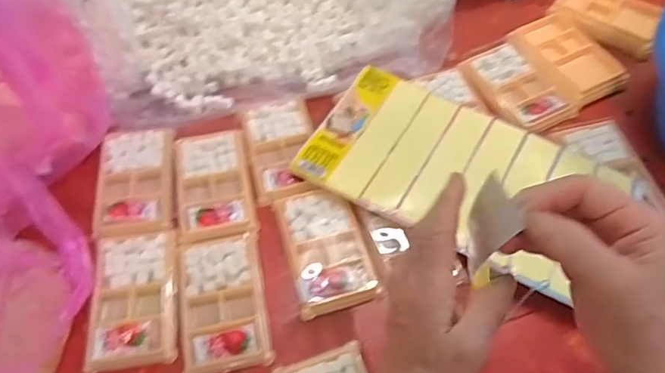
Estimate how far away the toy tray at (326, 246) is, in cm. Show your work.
Edges: (311, 189), (341, 309)
Real size ≈ 12.6 cm
Size in pixels = √((341 − 311)² + (309 − 189)²) = 124 px
Focal length ≈ 510 px
Depth = focal length × real size / size in pixels = 510 × 12.6 / 124 = 51.8 cm
